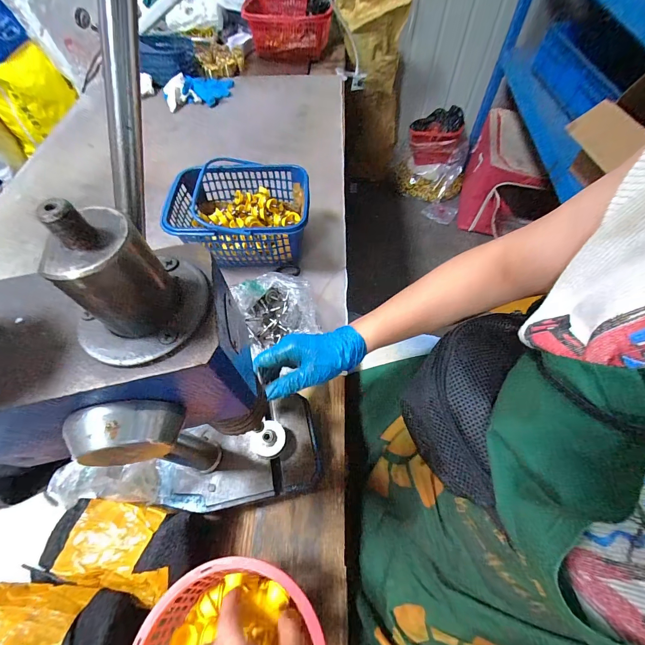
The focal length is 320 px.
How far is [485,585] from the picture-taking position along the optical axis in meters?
0.323

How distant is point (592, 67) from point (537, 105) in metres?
0.234

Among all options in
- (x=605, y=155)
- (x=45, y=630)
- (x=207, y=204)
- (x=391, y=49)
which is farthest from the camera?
(x=391, y=49)

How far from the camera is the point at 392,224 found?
1542 millimetres

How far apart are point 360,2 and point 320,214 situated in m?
0.941

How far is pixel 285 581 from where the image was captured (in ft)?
1.003

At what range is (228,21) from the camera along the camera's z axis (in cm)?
109.1

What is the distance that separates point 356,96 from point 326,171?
2.022ft

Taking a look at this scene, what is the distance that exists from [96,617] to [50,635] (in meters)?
0.035

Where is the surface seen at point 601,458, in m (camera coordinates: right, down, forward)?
(0.167, 0.081, 0.193)

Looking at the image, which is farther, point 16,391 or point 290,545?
point 290,545

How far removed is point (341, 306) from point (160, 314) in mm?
461

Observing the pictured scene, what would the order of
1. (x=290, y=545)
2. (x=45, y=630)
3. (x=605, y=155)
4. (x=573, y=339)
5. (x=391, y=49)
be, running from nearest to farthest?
1. (x=573, y=339)
2. (x=45, y=630)
3. (x=290, y=545)
4. (x=605, y=155)
5. (x=391, y=49)

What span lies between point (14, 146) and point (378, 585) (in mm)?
1854

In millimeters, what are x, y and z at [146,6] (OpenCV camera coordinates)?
(-584, -1047, 1067)

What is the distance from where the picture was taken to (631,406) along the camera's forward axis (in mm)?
184

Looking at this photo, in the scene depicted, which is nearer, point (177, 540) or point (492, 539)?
point (492, 539)

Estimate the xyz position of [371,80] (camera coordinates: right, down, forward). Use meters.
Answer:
(0.186, -0.923, 1.227)

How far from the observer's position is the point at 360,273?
4.948 feet

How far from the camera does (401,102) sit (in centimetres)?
138.0

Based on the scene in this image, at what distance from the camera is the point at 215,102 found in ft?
2.997

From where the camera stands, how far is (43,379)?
12.7 cm

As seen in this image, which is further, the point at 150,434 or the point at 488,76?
the point at 488,76
